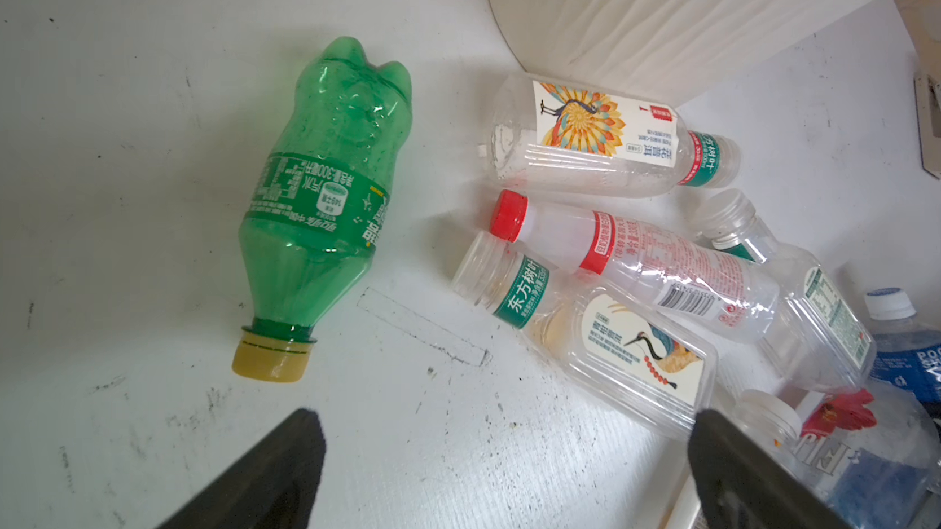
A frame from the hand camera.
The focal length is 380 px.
Q1. Tell me if the fingertips are on the left or right side of the yellow cap seen at (272, 353) as seen in the image.
A1. right

Q2. Which way — left or right — should the gripper slide to line up with the green bottle seen at (324, 195)?
A2. left

Q3. The green bottle seen at (324, 195) is the goal: which vertical direction on screen gets the yellow cap seen at (272, 353) there?
A3. up

Q4. After the gripper moves 4.2 centimetres in its pointing direction, are the fingertips short of the point level with the yellow cap seen at (272, 353)? Return a boolean.
A4. true

